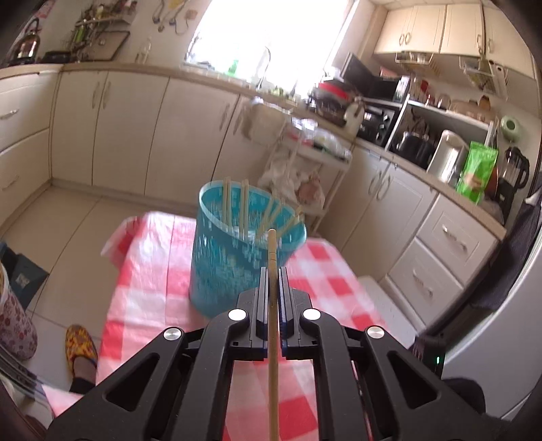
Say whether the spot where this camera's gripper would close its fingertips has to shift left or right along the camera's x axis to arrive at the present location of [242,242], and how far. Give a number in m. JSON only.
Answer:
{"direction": "left", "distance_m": 0.025}

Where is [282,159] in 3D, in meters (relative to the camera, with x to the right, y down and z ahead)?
(0.061, -0.288, 0.963)

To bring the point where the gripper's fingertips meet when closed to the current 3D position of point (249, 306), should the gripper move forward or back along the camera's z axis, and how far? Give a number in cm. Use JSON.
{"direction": "back", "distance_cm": 4.2}

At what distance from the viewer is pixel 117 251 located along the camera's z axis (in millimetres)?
386

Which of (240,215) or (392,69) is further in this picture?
(392,69)

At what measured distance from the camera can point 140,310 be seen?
21.9 cm

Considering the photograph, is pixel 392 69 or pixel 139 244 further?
pixel 392 69

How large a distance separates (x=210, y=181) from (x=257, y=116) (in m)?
0.451

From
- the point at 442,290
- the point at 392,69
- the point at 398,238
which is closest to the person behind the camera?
the point at 442,290

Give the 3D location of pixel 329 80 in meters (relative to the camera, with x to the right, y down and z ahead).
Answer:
(0.425, -0.989, 1.186)

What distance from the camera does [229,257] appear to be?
199 mm

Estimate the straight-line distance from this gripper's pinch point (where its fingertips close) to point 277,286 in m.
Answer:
0.017

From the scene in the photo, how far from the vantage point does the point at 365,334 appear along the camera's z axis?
0.065 m

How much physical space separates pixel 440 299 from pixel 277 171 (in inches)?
35.50

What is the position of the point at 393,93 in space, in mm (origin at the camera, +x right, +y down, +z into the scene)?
(916, -940, 1128)

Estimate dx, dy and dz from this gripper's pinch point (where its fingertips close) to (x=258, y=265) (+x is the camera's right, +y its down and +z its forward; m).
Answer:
(-0.010, 0.009, 0.072)

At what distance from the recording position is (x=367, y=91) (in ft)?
4.326

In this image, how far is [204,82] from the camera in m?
0.806

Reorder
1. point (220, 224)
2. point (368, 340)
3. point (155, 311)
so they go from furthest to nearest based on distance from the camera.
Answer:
point (155, 311)
point (220, 224)
point (368, 340)

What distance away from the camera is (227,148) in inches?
40.39

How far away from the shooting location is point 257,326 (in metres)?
0.076

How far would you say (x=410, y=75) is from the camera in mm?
1002

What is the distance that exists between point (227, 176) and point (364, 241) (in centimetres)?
81.3

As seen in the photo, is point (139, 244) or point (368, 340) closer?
point (368, 340)

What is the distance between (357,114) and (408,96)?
0.403 metres

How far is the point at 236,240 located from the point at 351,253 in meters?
1.027

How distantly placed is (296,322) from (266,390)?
0.202m
